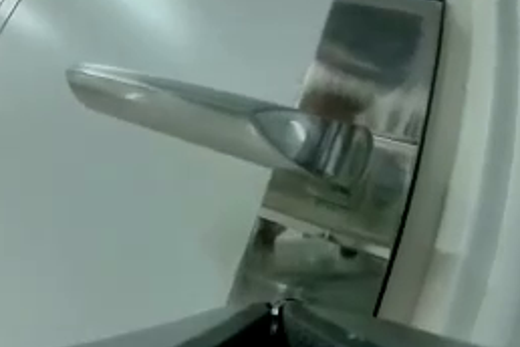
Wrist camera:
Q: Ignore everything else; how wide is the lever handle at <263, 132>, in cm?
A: Approx. 2.1 cm.
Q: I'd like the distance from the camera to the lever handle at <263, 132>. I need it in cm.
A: Approx. 10.0 cm.
